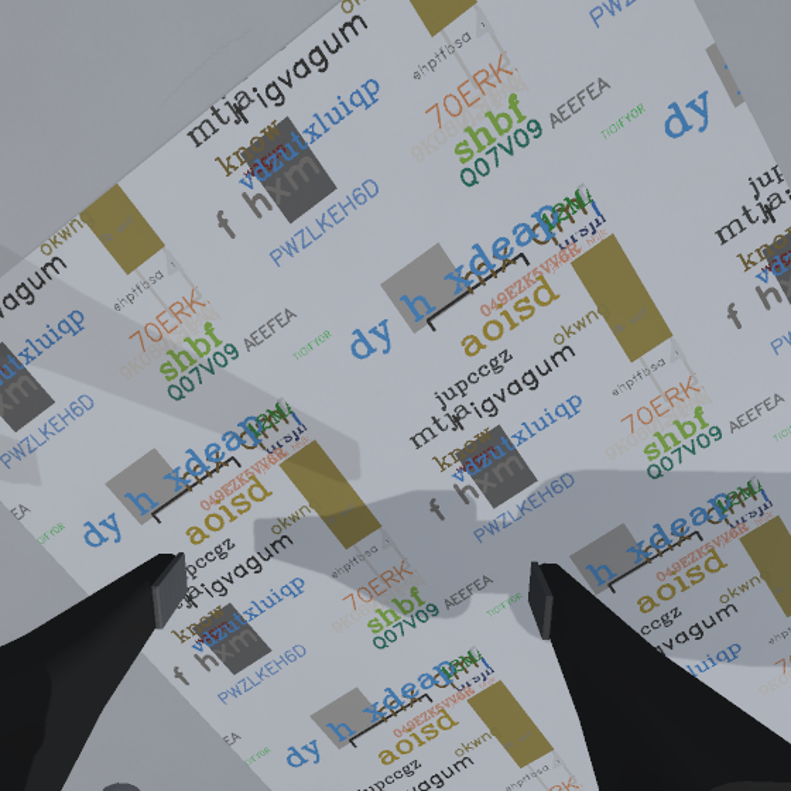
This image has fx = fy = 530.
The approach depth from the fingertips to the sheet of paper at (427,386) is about twenty-two millimetres.
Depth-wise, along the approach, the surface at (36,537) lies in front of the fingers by nineteen millimetres.
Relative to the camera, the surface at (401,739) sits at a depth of one hundred sixty millimetres.
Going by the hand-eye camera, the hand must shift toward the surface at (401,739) down.
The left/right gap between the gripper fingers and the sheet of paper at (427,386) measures seventeen millimetres right.
